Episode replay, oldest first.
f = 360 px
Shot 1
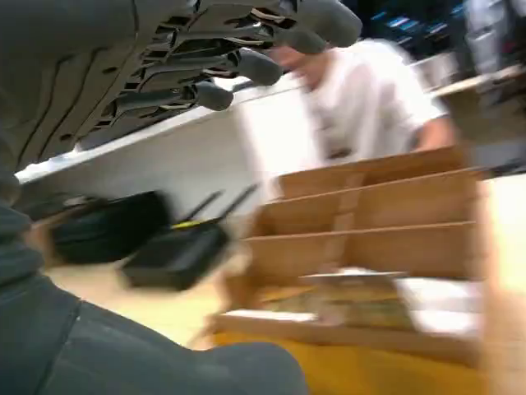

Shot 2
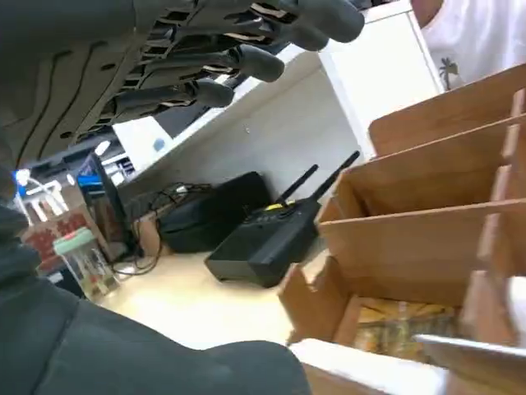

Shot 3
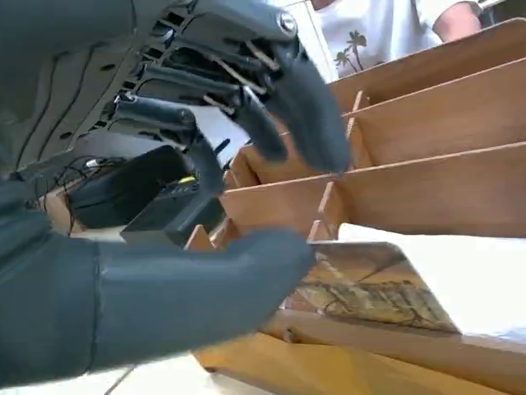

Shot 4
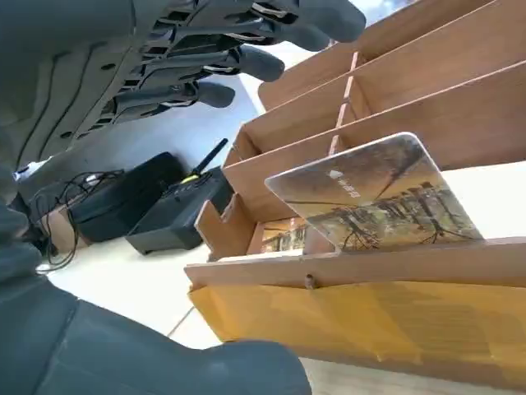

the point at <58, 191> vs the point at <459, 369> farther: the point at <58, 191>
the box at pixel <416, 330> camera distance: 14 centimetres
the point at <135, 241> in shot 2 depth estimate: 116 centimetres
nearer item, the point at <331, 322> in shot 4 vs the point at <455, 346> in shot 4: the point at <455, 346> in shot 4
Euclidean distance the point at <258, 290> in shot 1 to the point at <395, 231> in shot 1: 14 centimetres
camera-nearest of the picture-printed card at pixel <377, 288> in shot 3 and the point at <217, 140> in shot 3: the picture-printed card at pixel <377, 288> in shot 3
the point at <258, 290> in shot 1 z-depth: 34 centimetres
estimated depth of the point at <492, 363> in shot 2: 6 centimetres
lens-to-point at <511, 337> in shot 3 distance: 11 centimetres
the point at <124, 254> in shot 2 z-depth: 114 centimetres
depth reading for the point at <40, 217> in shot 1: 107 centimetres
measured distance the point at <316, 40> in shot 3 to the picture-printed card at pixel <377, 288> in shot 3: 52 centimetres
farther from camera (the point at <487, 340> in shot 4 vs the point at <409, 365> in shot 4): the point at <409, 365> in shot 4
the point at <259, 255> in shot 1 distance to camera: 34 centimetres
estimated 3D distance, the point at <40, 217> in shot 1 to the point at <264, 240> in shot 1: 99 centimetres
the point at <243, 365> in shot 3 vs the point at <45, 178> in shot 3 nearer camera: the point at <243, 365> in shot 3
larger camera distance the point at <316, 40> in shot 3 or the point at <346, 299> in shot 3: the point at <316, 40> in shot 3
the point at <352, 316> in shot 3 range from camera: 13 centimetres
